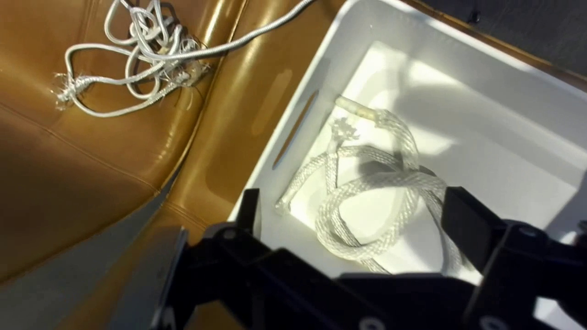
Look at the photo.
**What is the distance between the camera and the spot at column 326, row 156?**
45.7 cm.

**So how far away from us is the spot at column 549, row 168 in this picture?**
38.7 cm.

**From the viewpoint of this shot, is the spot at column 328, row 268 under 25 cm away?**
No.

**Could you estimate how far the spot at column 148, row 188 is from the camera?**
48.2 cm.

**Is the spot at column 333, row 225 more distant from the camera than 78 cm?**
No.

